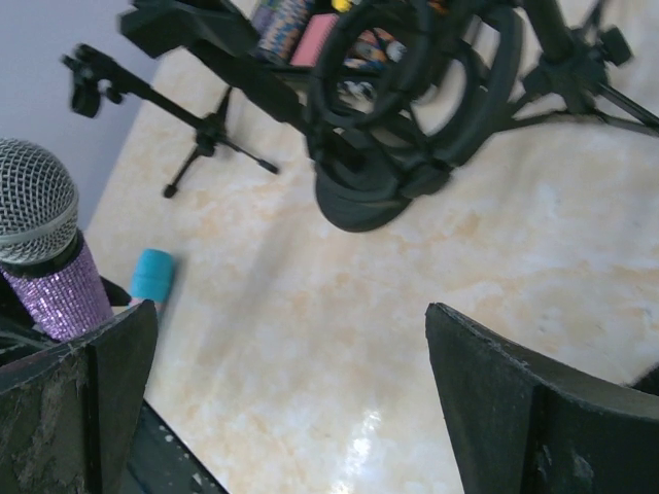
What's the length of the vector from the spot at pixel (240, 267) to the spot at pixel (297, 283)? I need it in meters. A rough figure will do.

0.09 m

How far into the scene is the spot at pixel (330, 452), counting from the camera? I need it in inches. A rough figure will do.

13 in

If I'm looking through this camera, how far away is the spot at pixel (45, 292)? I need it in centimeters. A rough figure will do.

21 cm

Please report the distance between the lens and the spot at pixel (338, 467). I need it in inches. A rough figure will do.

13 in

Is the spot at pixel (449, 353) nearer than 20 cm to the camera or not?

yes

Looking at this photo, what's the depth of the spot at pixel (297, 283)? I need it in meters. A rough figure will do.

0.41 m

